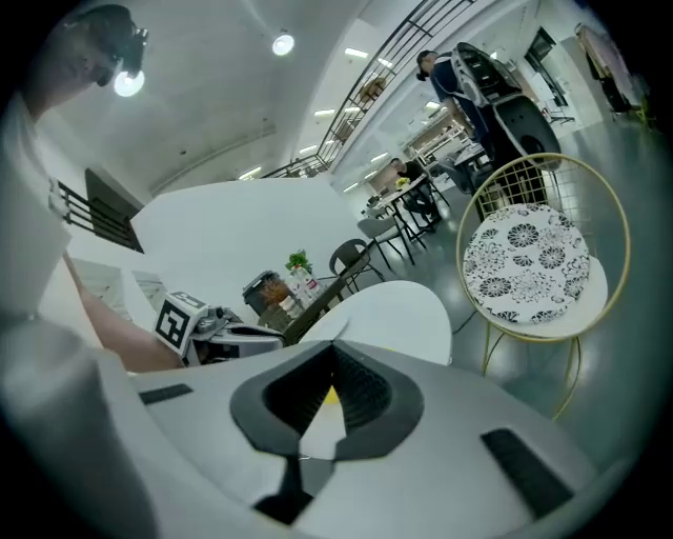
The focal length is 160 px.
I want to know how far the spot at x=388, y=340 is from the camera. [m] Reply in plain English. Estimated at 0.30 m.
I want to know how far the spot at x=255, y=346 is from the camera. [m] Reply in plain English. Estimated at 0.19 m.
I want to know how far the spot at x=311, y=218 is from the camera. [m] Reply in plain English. Estimated at 3.07 m.
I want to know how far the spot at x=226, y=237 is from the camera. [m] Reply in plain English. Estimated at 2.36 m.
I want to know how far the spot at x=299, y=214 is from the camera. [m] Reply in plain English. Estimated at 2.98 m.
